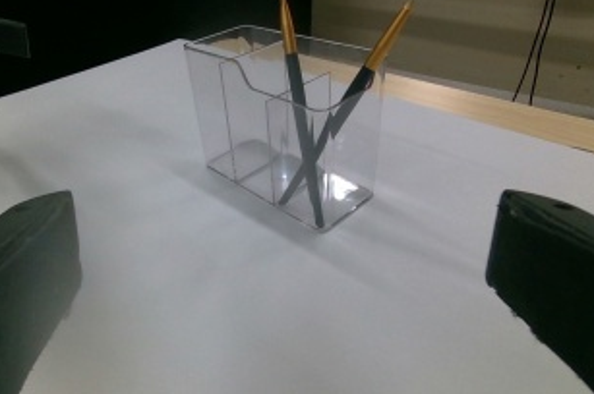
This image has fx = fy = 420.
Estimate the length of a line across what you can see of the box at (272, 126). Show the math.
Physical size ≈ 13.1 cm
Opposite edges: (197, 120), (378, 136)
Apparent size = √((378 - 197)² + (136 - 120)²) = 182 px
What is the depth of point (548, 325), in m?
0.071
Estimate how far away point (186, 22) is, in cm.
107.7
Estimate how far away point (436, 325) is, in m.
0.205
